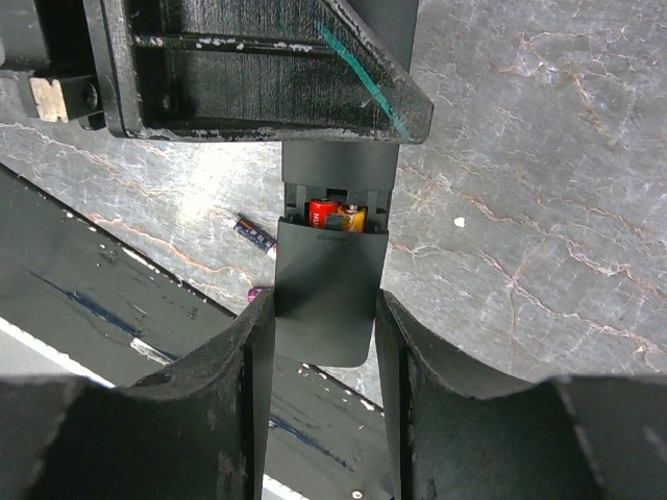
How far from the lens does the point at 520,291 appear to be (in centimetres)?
27.5

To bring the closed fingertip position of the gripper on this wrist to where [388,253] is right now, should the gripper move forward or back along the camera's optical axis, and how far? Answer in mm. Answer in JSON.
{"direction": "forward", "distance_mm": 128}

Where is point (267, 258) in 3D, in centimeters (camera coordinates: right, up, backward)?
(-4.5, -0.6, -28.7)

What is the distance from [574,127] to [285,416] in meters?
0.289

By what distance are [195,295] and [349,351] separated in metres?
0.184

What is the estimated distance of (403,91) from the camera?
113 millimetres

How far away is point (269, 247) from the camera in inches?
10.86

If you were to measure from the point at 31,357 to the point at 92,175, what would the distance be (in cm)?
17.2

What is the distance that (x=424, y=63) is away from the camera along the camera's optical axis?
9.35 inches

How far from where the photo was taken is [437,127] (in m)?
0.248

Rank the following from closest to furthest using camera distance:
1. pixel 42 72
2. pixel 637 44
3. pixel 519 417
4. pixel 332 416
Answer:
pixel 519 417
pixel 42 72
pixel 637 44
pixel 332 416

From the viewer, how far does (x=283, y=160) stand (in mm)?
133

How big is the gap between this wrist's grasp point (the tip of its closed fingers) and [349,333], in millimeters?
15

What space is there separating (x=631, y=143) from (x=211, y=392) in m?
0.277

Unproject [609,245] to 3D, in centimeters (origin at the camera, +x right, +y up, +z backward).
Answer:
(17.8, 0.3, -25.9)

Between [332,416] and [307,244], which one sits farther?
[332,416]

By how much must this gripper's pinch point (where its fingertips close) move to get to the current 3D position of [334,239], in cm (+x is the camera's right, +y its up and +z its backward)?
(0.3, 2.2, 1.4)

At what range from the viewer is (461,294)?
0.281 meters

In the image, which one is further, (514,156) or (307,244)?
(514,156)

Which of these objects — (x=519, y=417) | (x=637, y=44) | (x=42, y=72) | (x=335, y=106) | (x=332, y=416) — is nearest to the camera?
(x=519, y=417)

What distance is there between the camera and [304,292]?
0.144 metres

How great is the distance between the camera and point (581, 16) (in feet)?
0.728

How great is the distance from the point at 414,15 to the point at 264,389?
111mm

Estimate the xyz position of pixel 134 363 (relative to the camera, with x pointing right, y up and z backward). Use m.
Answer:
(-0.158, -0.090, -0.324)

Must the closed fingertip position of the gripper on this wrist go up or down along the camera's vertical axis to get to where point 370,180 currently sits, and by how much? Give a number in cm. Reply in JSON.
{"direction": "up", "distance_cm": 4.1}

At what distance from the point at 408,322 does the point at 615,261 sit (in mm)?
223

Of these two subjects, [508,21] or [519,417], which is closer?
[519,417]
